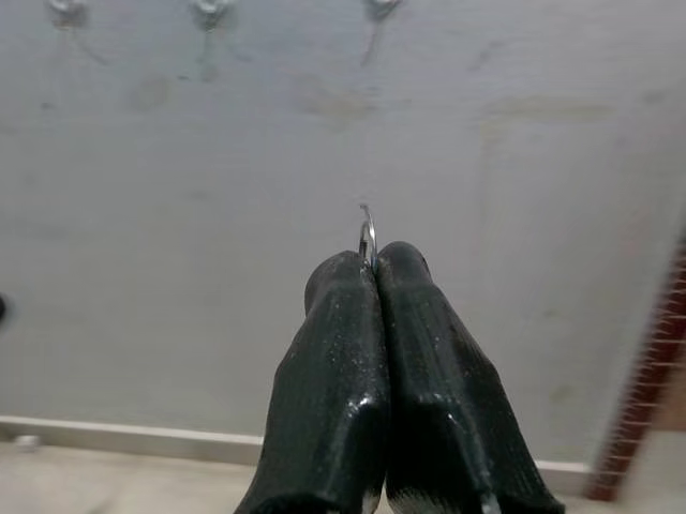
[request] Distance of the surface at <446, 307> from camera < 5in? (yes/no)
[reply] Yes
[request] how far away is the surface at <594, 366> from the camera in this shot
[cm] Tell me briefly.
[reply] Measured from the camera, the surface at <594, 366> is 80.9cm away.
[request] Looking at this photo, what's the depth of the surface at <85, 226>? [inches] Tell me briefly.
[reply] The surface at <85, 226> lies at roughly 32.2in from the camera.
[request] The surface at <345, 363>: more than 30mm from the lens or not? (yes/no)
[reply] Yes
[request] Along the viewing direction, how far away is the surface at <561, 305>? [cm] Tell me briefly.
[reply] Looking through the camera, the surface at <561, 305> is about 77.5cm away.
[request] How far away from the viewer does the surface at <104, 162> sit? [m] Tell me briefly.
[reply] The range from the camera to the surface at <104, 162> is 0.788m.
